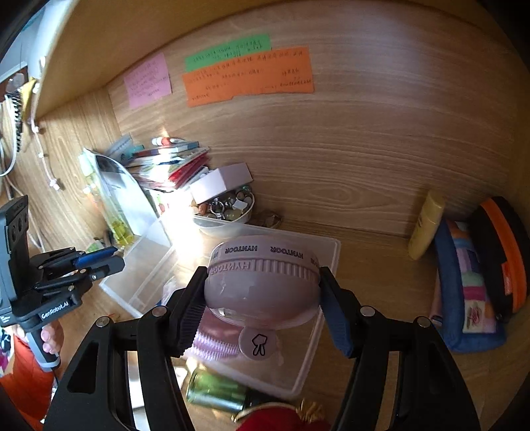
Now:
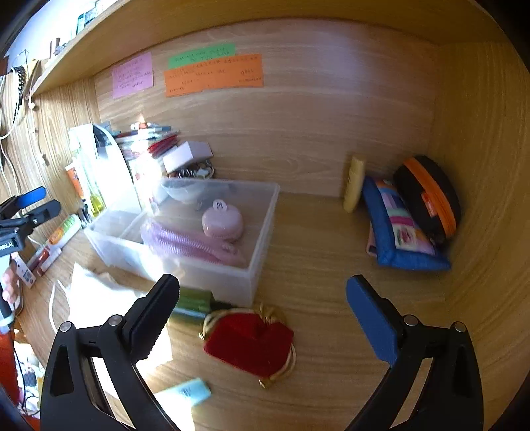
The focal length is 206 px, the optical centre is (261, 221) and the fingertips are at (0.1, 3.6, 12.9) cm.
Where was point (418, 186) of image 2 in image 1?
[500, 251]
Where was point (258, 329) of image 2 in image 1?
[294, 425]
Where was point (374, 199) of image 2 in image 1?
[448, 256]
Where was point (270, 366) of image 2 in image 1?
out of view
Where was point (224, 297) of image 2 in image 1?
[262, 389]
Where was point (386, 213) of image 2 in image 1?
[460, 283]
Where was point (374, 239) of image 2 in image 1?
[440, 309]
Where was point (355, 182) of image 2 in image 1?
[427, 227]
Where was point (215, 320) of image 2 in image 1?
[249, 411]
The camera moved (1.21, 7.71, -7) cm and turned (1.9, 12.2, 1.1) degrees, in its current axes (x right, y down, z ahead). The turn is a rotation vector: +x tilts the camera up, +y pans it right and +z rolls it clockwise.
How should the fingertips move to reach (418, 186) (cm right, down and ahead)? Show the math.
Match in image 1: (500, 251)
Lens distortion: too large to triangulate
Estimated depth ≈ 22.0 cm
Right of the camera ≈ 21.6 cm
Down from the camera ≈ -4.8 cm
From the fingertips = (right, down, depth) − fingertips = (21.6, -4.8, 22.0) − (0.1, 3.6, 12.9) = (21.5, -8.4, 9.1) cm
Between the fingers? no
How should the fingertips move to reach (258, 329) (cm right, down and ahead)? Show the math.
Match in image 1: (294, 425)
Lens distortion: too large to triangulate
Estimated depth ≈ 17.3 cm
Right of the camera ≈ -0.3 cm
Down from the camera ≈ 10.1 cm
From the fingertips = (right, down, depth) − fingertips = (-0.3, 10.1, 17.3) − (0.1, 3.6, 12.9) = (-0.4, 6.5, 4.4) cm
Between the fingers? no
